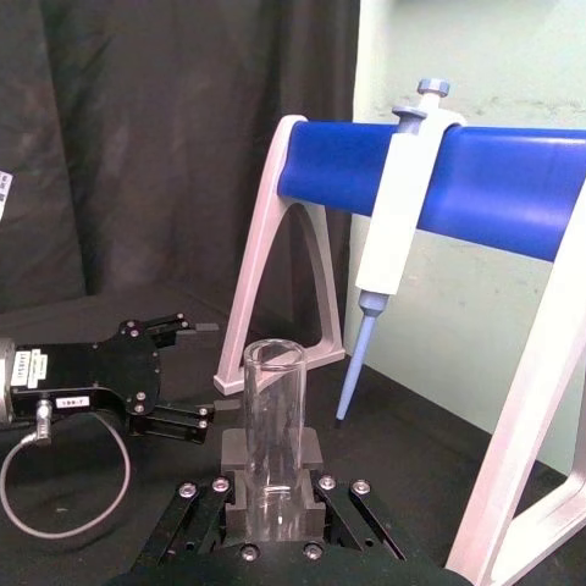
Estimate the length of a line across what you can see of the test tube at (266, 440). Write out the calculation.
Actual span ≈ 1.6 cm
Opposite edges: (247, 440), (300, 440)
Span in the image = 300 − 247 = 53 px
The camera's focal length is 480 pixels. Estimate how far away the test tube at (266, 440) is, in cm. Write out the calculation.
Distance = focal length × actual span ÷ span in the image = 480 × 1.6 ÷ 53 = 14.5 cm
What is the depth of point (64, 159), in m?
0.677
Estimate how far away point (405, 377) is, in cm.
91.9
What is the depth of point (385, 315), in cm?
91.9
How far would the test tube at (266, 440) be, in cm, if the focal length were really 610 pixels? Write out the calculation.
Distance = focal length × actual span ÷ span in the image = 610 × 1.6 ÷ 53 = 18.4 cm
